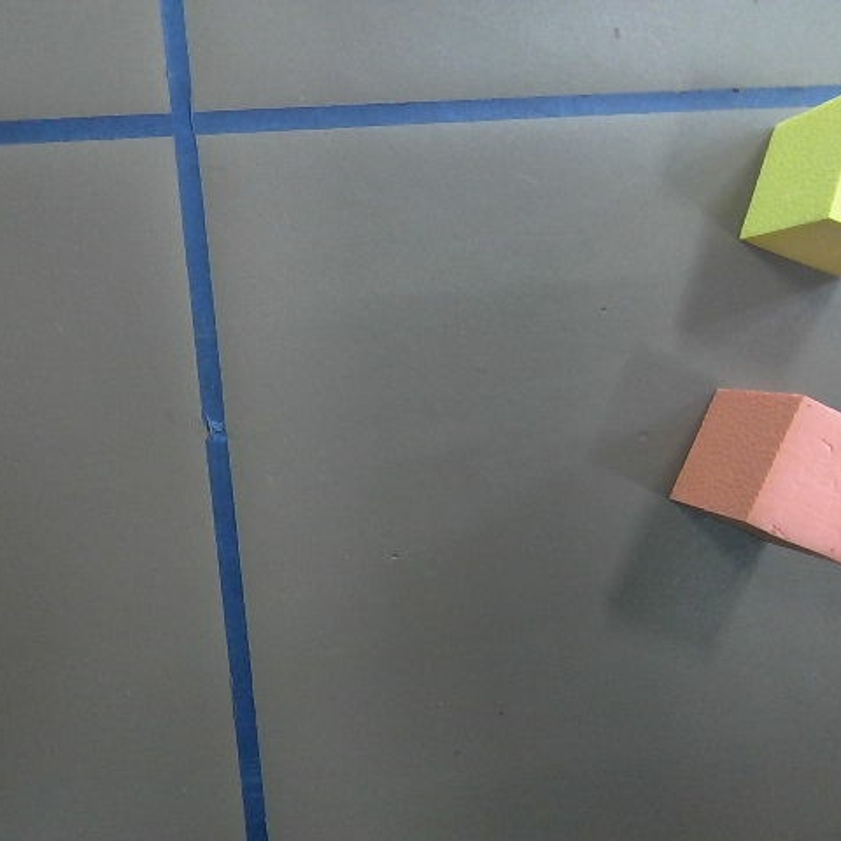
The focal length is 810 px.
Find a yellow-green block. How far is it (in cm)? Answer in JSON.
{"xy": [824, 209], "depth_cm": 34.6}
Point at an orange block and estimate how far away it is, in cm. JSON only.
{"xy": [782, 465], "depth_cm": 34.9}
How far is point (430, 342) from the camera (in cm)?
38.4
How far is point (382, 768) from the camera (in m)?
0.396
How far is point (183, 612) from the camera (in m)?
0.376
